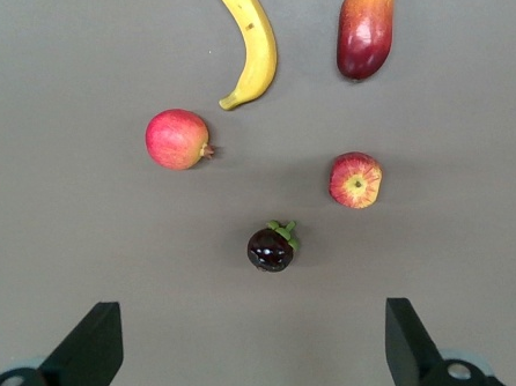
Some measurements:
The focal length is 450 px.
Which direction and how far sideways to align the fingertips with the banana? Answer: left 0.033 m
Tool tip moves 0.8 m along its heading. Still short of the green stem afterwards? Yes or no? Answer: no
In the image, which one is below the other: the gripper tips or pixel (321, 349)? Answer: pixel (321, 349)
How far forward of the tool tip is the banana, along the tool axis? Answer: approximately 0.395 m
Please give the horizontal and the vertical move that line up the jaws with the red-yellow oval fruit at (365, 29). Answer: right 0.101 m, then up 0.159 m
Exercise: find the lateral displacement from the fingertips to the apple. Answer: right 0.096 m
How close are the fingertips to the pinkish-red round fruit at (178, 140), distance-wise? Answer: approximately 0.402 m
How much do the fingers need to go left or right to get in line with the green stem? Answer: right 0.010 m
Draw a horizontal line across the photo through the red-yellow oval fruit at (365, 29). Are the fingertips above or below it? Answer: below
